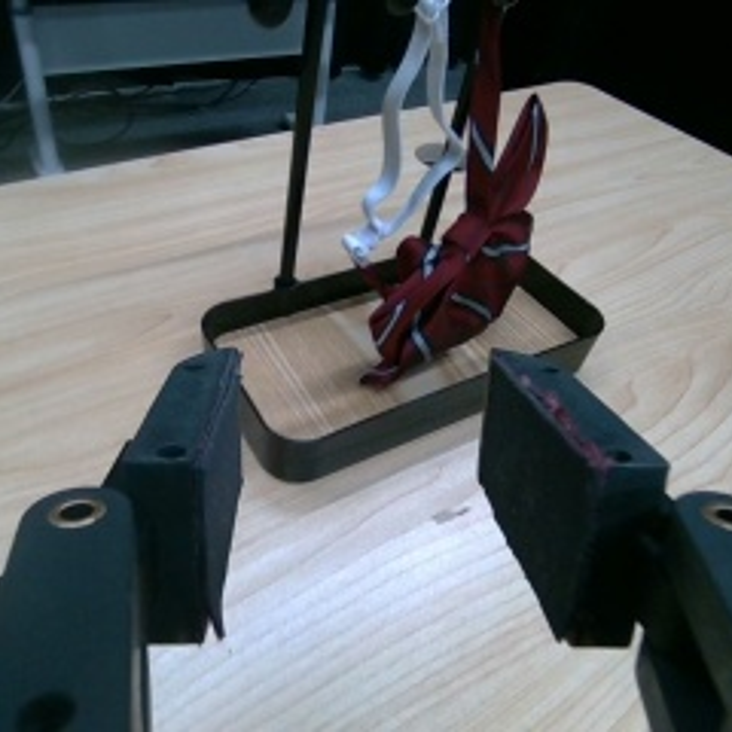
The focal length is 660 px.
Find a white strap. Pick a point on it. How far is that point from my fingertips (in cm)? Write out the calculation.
Where the fingertips would meet: pixel (355, 410), depth ≈ 11.4 cm
White strap: pixel (425, 44), depth ≈ 24.2 cm
Ahead = object depth − fingertip depth = 24.2 − 11.4 = 12.8 cm
Right of the fingertips ≈ 3.7 cm
Down from the fingertips ≈ -12.6 cm
Straight-line distance = √(ahead² + right² + down²) = √(12.8² + 3.7² + (-12.6)²) = 18.3 cm
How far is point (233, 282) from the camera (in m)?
0.395
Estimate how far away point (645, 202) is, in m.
0.510
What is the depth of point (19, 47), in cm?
142.7
